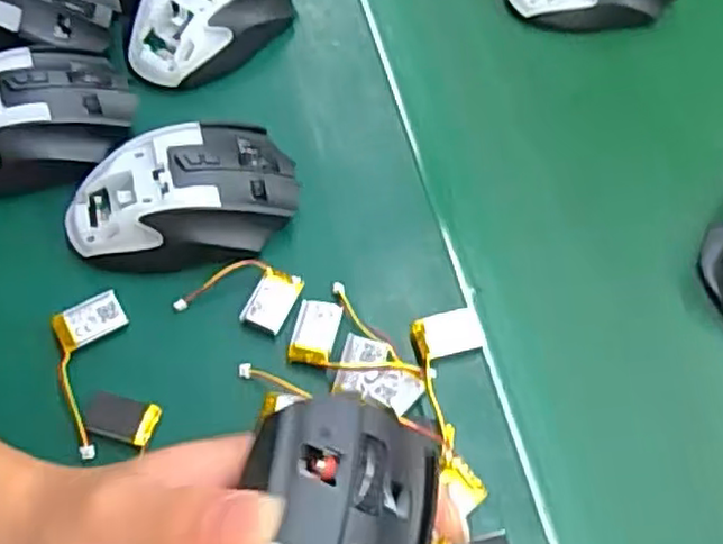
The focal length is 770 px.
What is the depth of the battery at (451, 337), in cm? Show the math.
Endpoints: (411, 340), (480, 324)
Actual span ~ 3.5 cm
Span in the image = sqrt((480 - 411)**2 + (340 - 324)**2) = 71 px
Distance = focal length * actual span / span in the image = 770 * 3.5 / 71 = 38.0 cm
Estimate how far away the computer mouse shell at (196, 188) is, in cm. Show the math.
Endpoints: (64, 220), (297, 179)
Actual span ~ 12.1 cm
Span in the image = sqrt((297 - 64)**2 + (220 - 179)**2) = 237 px
Distance = focal length * actual span / span in the image = 770 * 12.1 / 237 = 39.3 cm
